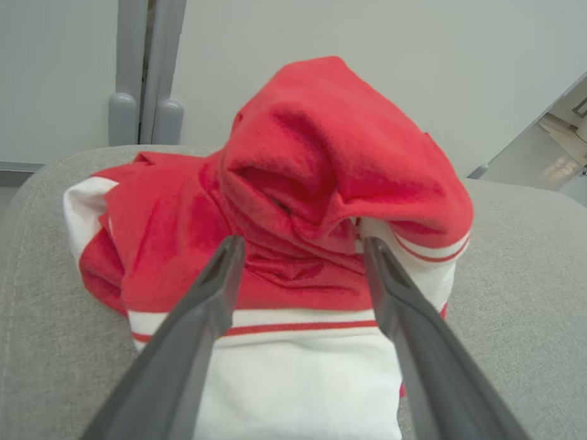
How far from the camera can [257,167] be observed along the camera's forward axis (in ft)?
0.36

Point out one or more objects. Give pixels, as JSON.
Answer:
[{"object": "red clothing", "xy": [298, 182]}]

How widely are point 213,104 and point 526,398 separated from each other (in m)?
0.58

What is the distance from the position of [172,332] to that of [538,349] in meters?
0.32

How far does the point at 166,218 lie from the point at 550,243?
1.690 feet

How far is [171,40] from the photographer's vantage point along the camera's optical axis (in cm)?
46.6

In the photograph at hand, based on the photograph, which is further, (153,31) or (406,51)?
(406,51)

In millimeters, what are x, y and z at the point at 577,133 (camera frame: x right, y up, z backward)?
(3123, 962, -3319)

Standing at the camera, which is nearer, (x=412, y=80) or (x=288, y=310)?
(x=288, y=310)

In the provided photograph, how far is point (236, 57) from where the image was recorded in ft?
1.68

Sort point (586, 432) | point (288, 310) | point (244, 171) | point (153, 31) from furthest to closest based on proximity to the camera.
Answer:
point (153, 31), point (586, 432), point (288, 310), point (244, 171)

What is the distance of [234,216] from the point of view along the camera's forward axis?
0.13 metres

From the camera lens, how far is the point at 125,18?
0.43m

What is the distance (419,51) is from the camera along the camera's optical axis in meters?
0.61

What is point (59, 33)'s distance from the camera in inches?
16.24

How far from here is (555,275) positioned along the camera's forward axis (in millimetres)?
363

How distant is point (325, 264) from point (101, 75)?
50.9 cm

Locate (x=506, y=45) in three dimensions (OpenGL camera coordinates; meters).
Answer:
(0.453, 0.373, -0.659)
